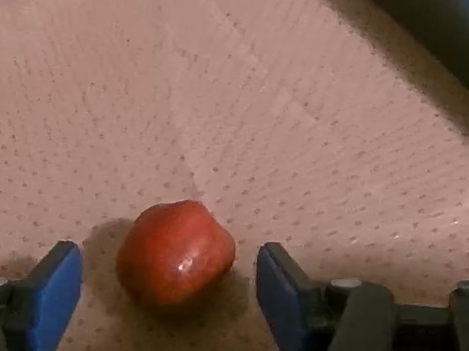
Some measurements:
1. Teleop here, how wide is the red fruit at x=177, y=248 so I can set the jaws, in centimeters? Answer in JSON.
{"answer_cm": 2.8}
